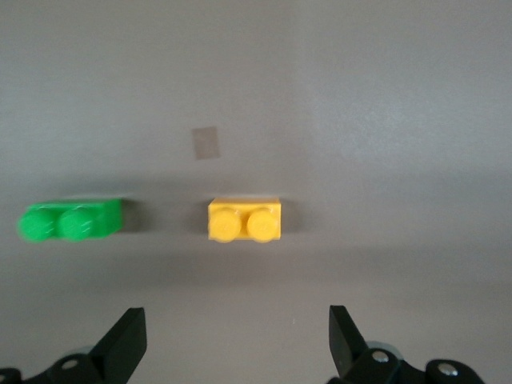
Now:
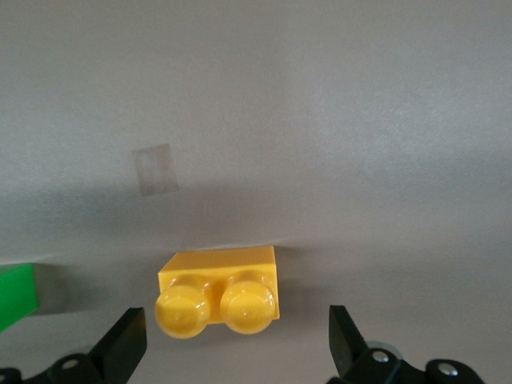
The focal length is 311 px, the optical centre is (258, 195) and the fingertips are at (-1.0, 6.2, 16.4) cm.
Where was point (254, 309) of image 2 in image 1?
[266, 225]
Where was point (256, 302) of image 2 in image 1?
[267, 222]
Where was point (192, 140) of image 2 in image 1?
[231, 125]
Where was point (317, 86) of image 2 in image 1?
[314, 96]
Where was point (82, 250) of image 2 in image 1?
[154, 192]
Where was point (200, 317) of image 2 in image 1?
[234, 229]
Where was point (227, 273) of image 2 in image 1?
[251, 207]
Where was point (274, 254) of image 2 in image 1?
[279, 201]
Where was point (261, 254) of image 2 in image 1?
[271, 201]
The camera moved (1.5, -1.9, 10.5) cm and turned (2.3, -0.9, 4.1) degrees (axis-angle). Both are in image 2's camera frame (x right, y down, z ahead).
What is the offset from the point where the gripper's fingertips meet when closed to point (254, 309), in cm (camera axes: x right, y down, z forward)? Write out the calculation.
Match in image 1: (266, 225)
Lens distortion: small
Corrected for the turn = (266, 225) rotated by (-2.3, 0.9, -4.1) degrees = (274, 237)
Parallax in y = 237 − 309 = -72 px
Pixels from centre = 237 − 195 = 42 px
Depth = (focal length × move down − pixels from centre × move ahead) / parallax = (311 × (-1.9) − 42 × 10.5) / (-72) = (-590.9 − 441) / (-72) = -1031.9 / (-72) = 14.3 cm
Right of the camera = (x − centre x) × depth / focal length = (254 − 258) × 14.3 / 311 = -0.2 cm
Down from the camera = (y − centre y) × depth / focal length = (309 − 195) × 14.3 / 311 = 5.2 cm
Offset = (right, down, depth) − fingertips = (-0.2, 5.2, 14.3) − (-1.0, 6.2, 16.4) = (0.8, -1.0, -2.1) cm
If I closed now, would that point be between the fingertips? maybe
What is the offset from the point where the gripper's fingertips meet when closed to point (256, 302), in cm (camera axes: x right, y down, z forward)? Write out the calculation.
Match in image 1: (267, 222)
Lens distortion: small
Corrected for the turn = (267, 222) rotated by (-2.3, 0.9, -4.1) degrees = (274, 234)
Parallax in y = 234 − 302 = -68 px
Pixels from centre = 234 − 195 = 39 px
Depth = (focal length × move down − pixels from centre × move ahead) / parallax = (311 × (-1.9) − 39 × 10.5) / (-68) = (-590.9 − 409.5) / (-68) = -1000.4 / (-68) = 14.7 cm
Right of the camera = (x − centre x) × depth / focal length = (256 − 258) × 14.7 / 311 = -0.1 cm
Down from the camera = (y − centre y) × depth / focal length = (302 − 195) × 14.7 / 311 = 5.1 cm
Offset = (right, down, depth) − fingertips = (-0.1, 5.1, 14.7) − (-1.0, 6.2, 16.4) = (0.9, -1.1, -1.7) cm
If I closed now, would that point be between the fingertips? maybe
